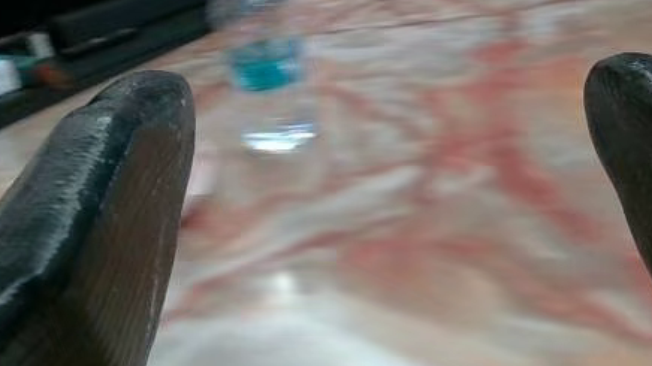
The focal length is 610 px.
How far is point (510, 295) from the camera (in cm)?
25.3
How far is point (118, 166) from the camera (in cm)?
6.5
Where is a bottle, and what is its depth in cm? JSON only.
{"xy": [248, 0], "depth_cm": 37.6}
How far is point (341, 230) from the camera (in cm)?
31.6
